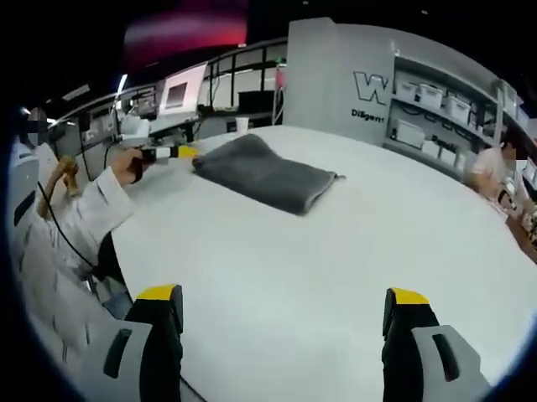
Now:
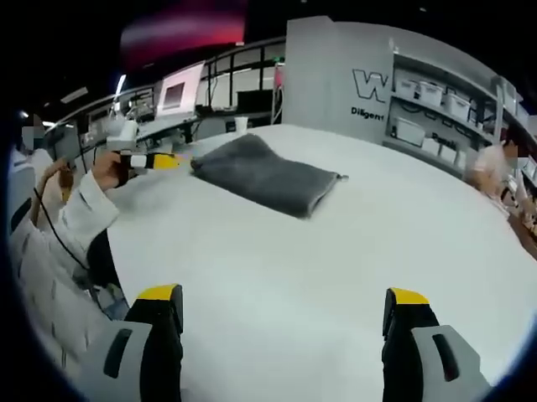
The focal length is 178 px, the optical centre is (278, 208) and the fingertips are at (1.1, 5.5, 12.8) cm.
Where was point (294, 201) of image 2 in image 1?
[292, 199]
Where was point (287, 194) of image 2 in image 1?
[285, 192]
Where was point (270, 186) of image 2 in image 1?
[269, 184]
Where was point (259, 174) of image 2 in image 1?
[258, 173]
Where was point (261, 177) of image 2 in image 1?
[260, 176]
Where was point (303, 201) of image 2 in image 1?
[301, 199]
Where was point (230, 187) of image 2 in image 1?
[230, 184]
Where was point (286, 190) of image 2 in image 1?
[284, 188]
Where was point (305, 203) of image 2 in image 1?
[302, 201]
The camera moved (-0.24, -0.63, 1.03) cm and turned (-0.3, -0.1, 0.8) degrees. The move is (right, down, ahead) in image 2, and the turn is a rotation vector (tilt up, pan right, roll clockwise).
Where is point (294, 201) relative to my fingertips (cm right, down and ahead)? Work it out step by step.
In image 1: (292, 199)
Lens distortion: small
With the camera's turn undone = (292, 199) rotated by (0.3, 0.1, -0.8) degrees = (292, 198)
Parallax in y = 198 - 201 = -3 px, too small to triangulate
Depth by eye ≈ 29.3 cm
Right of the camera ≈ 2.8 cm
Down from the camera ≈ -1.2 cm
Offset = (right, down, depth) - fingertips = (2.8, -1.2, 29.3) - (1.1, 5.5, 12.8) = (1.7, -6.7, 16.5) cm
Between the fingers? no
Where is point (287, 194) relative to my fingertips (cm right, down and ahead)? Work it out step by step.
In image 1: (285, 192)
Lens distortion: small
With the camera's turn undone = (285, 192) rotated by (0.3, 0.1, -0.8) degrees = (285, 191)
Parallax in y = 191 - 194 = -3 px, too small to triangulate
Depth by eye ≈ 30.6 cm
Right of the camera = (x - centre x) * depth / focal length = (287 - 278) * 30.6 / 178 = 1.5 cm
Down from the camera = (y - centre y) * depth / focal length = (194 - 208) * 30.6 / 178 = -2.4 cm
Offset = (right, down, depth) - fingertips = (1.5, -2.4, 30.6) - (1.1, 5.5, 12.8) = (0.4, -7.9, 17.8) cm
Between the fingers? no
